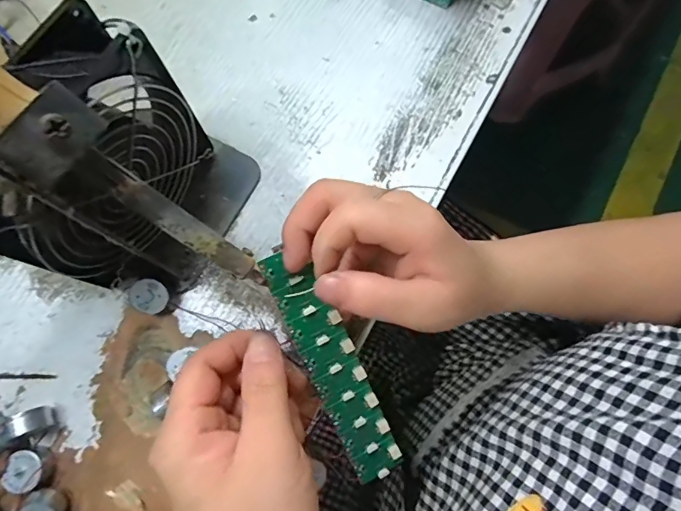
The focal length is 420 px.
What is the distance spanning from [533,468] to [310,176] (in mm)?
225

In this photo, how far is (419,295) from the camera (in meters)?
0.212

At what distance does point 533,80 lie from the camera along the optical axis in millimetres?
994

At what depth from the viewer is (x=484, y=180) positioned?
1030 millimetres

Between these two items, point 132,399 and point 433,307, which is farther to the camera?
point 132,399

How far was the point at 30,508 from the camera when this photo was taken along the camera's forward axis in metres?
0.236

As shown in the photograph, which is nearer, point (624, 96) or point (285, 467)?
point (285, 467)

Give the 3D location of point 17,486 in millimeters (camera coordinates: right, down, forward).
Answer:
(-185, 133, 243)

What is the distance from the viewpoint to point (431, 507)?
276mm

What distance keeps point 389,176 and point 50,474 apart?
287mm

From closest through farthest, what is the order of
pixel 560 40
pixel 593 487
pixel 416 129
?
1. pixel 593 487
2. pixel 416 129
3. pixel 560 40

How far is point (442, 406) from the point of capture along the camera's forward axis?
39.6 cm

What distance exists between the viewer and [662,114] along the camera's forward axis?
1.075 meters

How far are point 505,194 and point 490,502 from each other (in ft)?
2.970

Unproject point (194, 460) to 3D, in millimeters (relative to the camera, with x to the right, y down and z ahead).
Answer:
(-61, 85, 175)

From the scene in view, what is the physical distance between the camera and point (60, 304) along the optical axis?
0.924ft

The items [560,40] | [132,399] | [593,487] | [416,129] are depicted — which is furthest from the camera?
[560,40]

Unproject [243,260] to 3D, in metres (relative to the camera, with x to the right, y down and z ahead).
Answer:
(-0.046, 0.002, 0.198)

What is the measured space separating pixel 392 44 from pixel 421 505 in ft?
1.109

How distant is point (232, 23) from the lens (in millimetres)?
339

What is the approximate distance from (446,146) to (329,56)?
116 millimetres

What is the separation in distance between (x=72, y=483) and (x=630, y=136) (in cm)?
124.7

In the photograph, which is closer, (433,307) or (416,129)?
(433,307)
